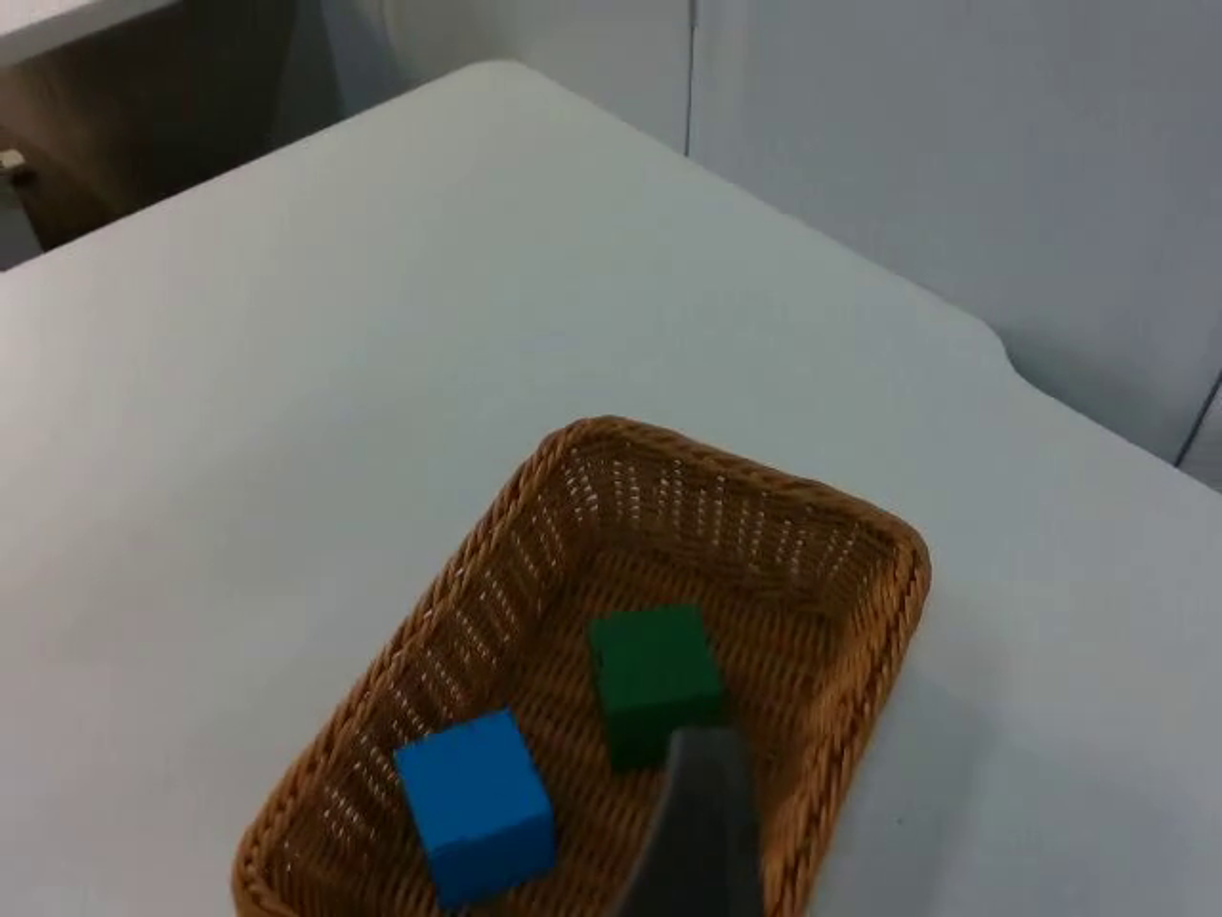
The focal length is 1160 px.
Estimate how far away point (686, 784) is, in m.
0.099
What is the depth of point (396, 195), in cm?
84.3
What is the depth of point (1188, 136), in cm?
57.5
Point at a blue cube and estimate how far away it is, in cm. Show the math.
Location: (474, 805)
Edges: (417, 830), (545, 787)
Span in the image = √((545 − 417)² + (830 − 787)²) = 135 px
Actual span ≈ 5.1 cm
Distance = focal length × actual span ÷ span in the image = 1160 × 5.1 ÷ 135 = 43.8 cm
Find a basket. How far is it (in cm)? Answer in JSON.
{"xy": [860, 633], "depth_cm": 53.6}
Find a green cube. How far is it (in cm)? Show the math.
Location: (653, 681)
Edges: (599, 696), (721, 672)
Span in the image = √((721 − 599)² + (696 − 672)²) = 124 px
Actual span ≈ 5.2 cm
Distance = focal length × actual span ÷ span in the image = 1160 × 5.2 ÷ 124 = 48.6 cm
